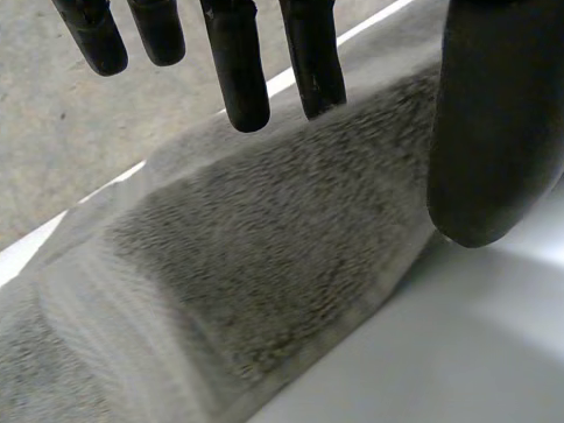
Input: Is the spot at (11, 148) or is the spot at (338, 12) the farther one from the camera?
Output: spot at (338, 12)
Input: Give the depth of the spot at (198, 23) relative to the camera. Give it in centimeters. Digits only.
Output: 61
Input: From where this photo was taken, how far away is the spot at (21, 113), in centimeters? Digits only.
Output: 56
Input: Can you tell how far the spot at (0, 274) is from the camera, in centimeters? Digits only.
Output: 51
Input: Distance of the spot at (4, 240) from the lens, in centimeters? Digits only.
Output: 59
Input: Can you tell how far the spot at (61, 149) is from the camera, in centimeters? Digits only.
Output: 59
